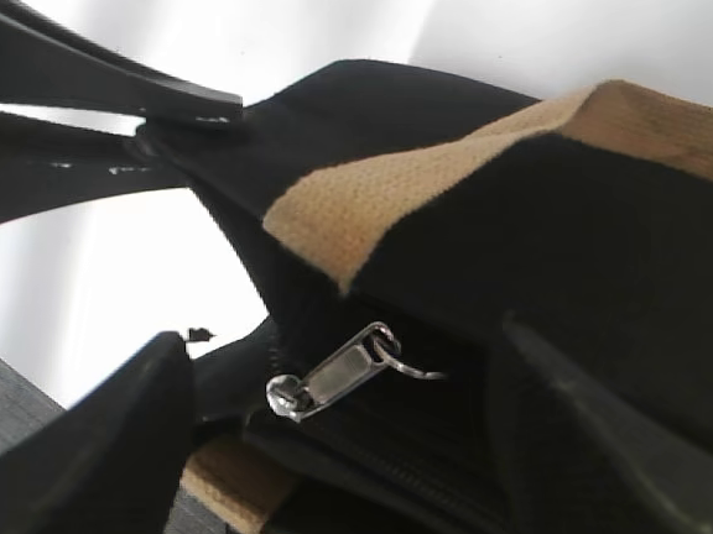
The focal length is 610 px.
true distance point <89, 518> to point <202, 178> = 9 centimeters
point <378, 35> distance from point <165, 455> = 26 centimeters
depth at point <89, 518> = 7 centimeters
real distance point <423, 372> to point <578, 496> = 6 centimeters
